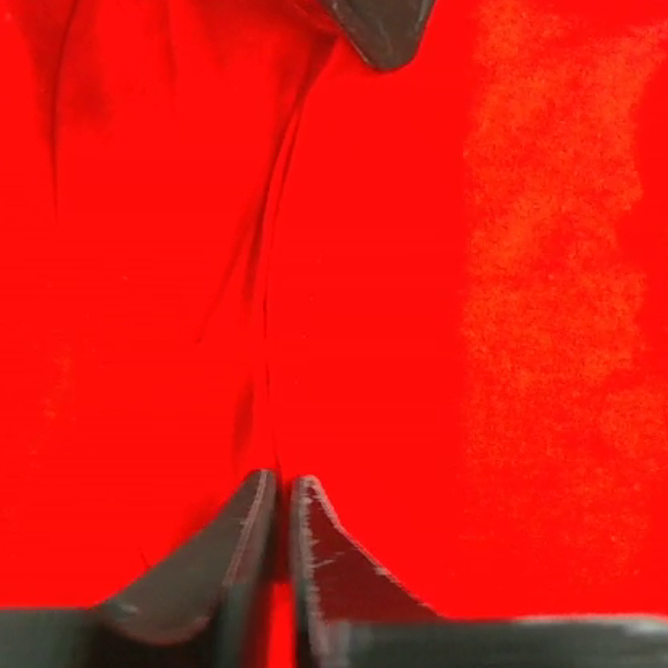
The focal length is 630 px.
Prompt: How far are the gripper fingertips from the red cloth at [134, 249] (cm)?
Response: 8.0 cm.

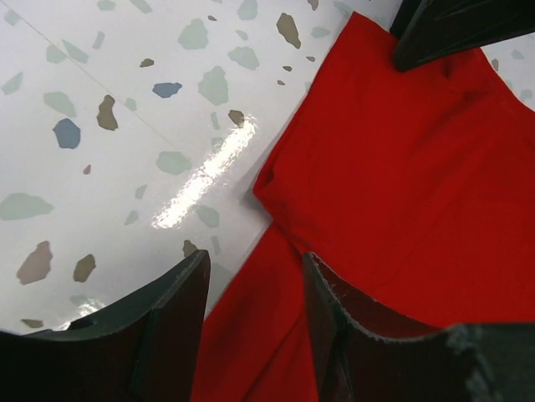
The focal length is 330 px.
Prompt: How far are the gripper fingertips from the red cloth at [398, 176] (cm)?
Response: 12.6 cm.

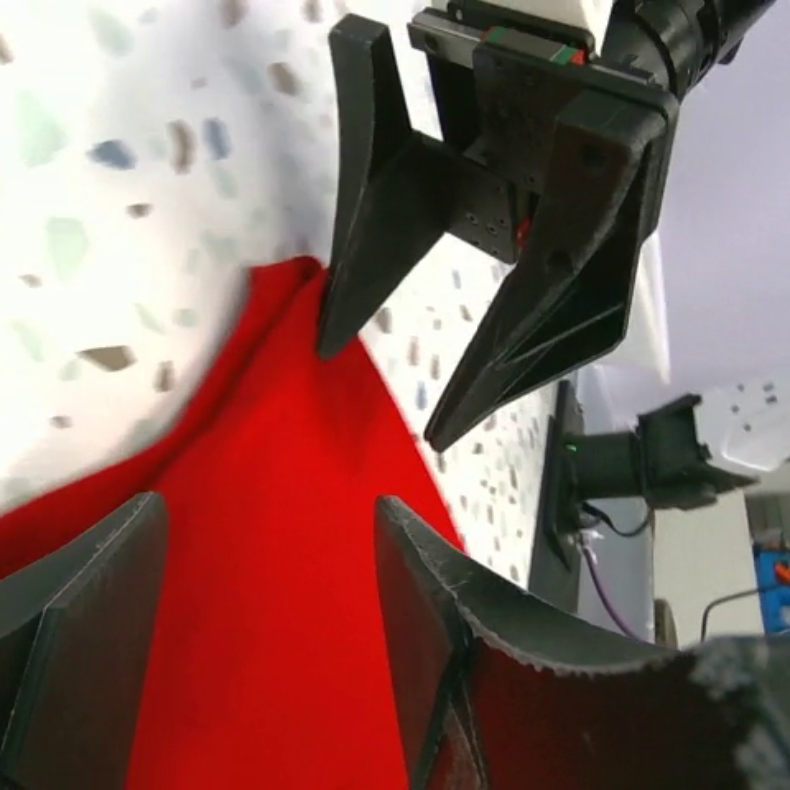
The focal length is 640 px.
Prompt: How far are the gripper fingertips from the red cloth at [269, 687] (cm)?
Response: 10.1 cm.

